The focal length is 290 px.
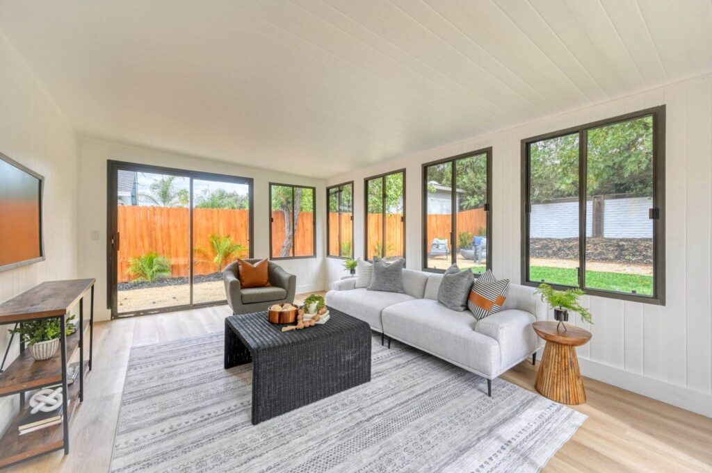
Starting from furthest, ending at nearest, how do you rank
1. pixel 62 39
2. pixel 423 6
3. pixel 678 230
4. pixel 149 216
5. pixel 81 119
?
pixel 149 216 > pixel 81 119 > pixel 678 230 > pixel 62 39 > pixel 423 6

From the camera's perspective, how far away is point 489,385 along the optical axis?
226cm

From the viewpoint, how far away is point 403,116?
2.99 m

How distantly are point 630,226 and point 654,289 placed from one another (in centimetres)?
55

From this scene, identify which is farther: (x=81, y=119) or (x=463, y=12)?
(x=81, y=119)

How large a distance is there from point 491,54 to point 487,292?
1.91 meters

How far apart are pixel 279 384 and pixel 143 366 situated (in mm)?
1646

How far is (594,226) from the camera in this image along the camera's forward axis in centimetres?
271

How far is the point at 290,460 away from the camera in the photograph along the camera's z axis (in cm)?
164

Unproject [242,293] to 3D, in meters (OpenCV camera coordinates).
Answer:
(-1.49, 0.75, 3.82)

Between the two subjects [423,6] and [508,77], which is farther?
[508,77]

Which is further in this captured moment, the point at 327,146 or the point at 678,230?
the point at 327,146

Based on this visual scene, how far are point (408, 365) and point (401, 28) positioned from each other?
269 cm

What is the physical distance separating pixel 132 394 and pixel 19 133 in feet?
6.79

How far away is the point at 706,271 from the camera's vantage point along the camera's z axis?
214 cm

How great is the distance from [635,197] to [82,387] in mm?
4658

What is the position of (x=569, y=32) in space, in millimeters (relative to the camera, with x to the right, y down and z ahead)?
(1245, -1194, 1706)

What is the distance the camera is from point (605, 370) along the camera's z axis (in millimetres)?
2572

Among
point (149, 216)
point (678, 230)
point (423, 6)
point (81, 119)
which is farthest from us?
point (149, 216)

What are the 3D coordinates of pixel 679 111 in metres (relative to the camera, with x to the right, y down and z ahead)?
(2.49, -0.96, 2.24)

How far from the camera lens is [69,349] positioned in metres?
2.03

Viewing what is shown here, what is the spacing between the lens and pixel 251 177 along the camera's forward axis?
5316mm

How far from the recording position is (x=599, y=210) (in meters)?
2.68
